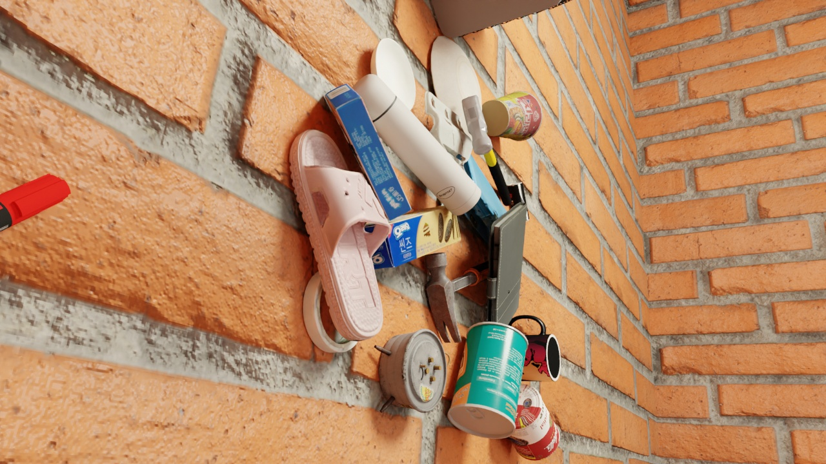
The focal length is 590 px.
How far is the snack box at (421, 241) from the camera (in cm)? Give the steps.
Opposite edges: (371, 258), (459, 224)
Physical span across the view ≈ 12.5 cm
Span in the image = sqrt((459 - 371)^2 + (258 - 224)^2) = 94 px
Distance = focal length * physical span / span in the image = 590 * 12.5 / 94 = 78.5 cm
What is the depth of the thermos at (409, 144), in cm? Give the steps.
Opposite edges: (357, 81), (471, 207)
Physical span across the view ≈ 22.5 cm
Span in the image = sqrt((471 - 357)^2 + (207 - 81)^2) = 170 px
Distance = focal length * physical span / span in the image = 590 * 22.5 / 170 = 78.1 cm
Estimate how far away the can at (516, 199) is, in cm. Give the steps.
Opposite edges: (516, 183), (527, 220)
Physical span across the view ≈ 8.1 cm
Span in the image = sqrt((527 - 516)^2 + (220 - 183)^2) = 39 px
Distance = focal length * physical span / span in the image = 590 * 8.1 / 39 = 122.5 cm
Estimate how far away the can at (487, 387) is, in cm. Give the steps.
Opposite edges: (500, 322), (477, 435)
Physical span across the view ≈ 17.7 cm
Span in the image = sqrt((500 - 477)^2 + (435 - 322)^2) = 115 px
Distance = focal length * physical span / span in the image = 590 * 17.7 / 115 = 90.8 cm
